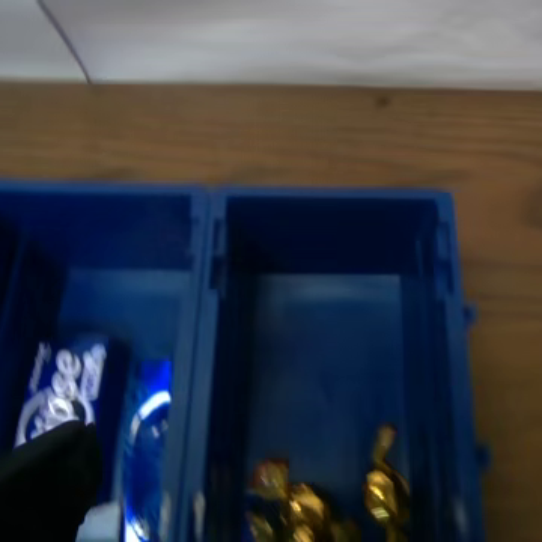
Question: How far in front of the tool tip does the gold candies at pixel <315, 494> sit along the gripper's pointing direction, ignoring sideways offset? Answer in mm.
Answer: 76 millimeters

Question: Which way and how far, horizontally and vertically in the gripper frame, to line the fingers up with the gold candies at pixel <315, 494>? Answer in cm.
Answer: 1.1 centimeters left / 12.0 centimeters down

